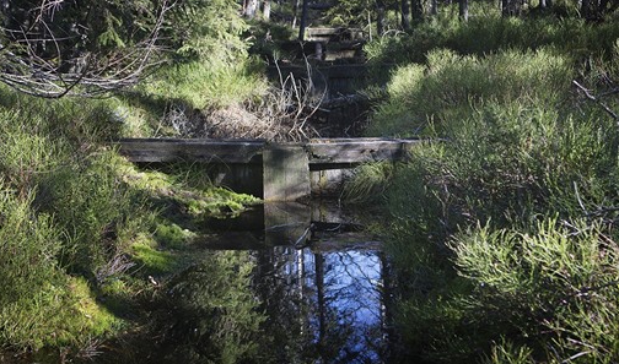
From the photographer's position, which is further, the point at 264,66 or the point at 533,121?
the point at 264,66

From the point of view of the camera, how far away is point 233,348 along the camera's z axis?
4630 millimetres

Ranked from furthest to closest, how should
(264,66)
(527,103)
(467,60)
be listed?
(264,66) → (467,60) → (527,103)

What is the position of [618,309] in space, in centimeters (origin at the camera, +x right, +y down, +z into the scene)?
(136, 56, 295)

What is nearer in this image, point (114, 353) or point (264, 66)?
point (114, 353)

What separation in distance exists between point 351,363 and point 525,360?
158 cm

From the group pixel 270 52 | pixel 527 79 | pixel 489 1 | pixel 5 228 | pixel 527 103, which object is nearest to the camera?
pixel 5 228

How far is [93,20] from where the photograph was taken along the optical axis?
29.3 feet

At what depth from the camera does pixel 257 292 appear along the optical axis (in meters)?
5.72

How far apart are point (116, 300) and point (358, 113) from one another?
34.6ft

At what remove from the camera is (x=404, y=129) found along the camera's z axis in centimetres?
1046

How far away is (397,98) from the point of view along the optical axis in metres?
11.6

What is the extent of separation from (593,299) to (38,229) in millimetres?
3370

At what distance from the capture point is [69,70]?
11.0 metres

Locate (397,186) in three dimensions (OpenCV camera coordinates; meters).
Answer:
(0.95, 0.05, 7.29)

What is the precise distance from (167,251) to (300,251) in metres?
1.37

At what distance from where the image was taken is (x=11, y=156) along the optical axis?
5.48m

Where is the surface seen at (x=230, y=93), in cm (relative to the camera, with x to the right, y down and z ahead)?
(-159, -177, 1349)

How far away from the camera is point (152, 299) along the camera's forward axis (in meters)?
5.46

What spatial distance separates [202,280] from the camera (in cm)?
598

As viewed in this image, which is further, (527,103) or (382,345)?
(527,103)

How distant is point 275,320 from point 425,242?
1.28 meters

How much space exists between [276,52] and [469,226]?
1496 centimetres
